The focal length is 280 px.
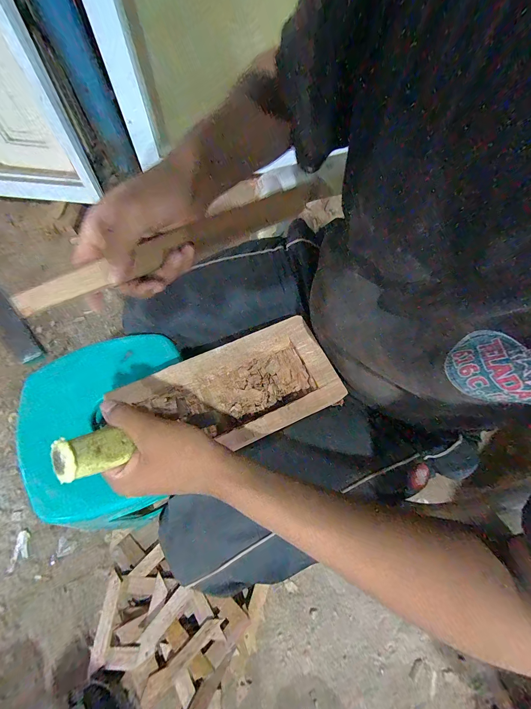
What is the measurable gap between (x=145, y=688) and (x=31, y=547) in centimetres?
45.3

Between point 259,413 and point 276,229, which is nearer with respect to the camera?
point 259,413

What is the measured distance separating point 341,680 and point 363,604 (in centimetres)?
16.3

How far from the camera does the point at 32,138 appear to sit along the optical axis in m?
1.16

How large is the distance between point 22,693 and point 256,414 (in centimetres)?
90.9

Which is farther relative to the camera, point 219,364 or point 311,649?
point 311,649

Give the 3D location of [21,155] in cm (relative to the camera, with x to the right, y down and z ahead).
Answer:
(-109.2, -88.7, 124.6)

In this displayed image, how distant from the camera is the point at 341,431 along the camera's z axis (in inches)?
15.16

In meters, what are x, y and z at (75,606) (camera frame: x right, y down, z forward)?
(-0.480, 0.635, 0.703)

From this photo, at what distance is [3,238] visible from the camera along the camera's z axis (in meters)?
1.12

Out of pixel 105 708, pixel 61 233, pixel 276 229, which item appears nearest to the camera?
pixel 276 229

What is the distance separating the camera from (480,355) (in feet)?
0.65

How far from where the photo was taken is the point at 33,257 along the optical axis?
112.5 centimetres

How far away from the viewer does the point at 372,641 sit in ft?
2.29

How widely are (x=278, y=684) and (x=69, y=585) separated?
22.59 inches

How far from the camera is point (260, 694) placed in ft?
2.13

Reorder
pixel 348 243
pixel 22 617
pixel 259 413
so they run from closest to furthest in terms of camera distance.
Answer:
pixel 348 243 < pixel 259 413 < pixel 22 617

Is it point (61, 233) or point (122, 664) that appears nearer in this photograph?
point (122, 664)

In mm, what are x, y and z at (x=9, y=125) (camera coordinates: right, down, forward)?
(-974, -868, 1059)

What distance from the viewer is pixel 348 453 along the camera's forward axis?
1.224ft

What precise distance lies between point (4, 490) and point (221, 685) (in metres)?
0.77

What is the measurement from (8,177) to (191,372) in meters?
1.44

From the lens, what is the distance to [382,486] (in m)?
0.35
